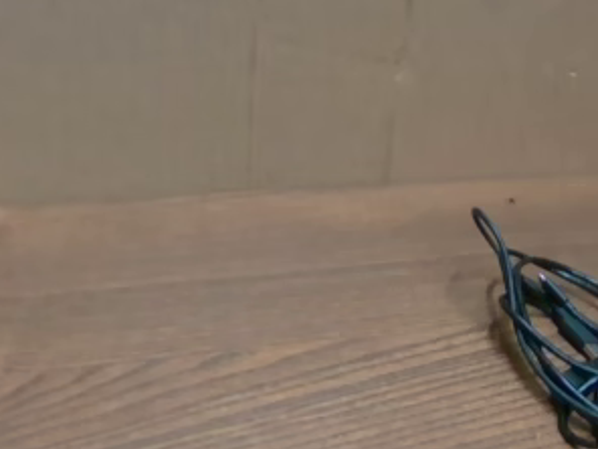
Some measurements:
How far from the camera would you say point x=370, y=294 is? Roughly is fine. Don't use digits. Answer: forty-eight centimetres
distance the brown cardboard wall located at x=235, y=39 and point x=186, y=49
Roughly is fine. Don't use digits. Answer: four centimetres
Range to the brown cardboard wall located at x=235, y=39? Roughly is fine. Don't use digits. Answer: fifty-nine centimetres
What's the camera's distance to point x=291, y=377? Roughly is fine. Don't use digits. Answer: thirty-nine centimetres
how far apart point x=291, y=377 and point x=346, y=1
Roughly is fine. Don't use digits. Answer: thirty-six centimetres
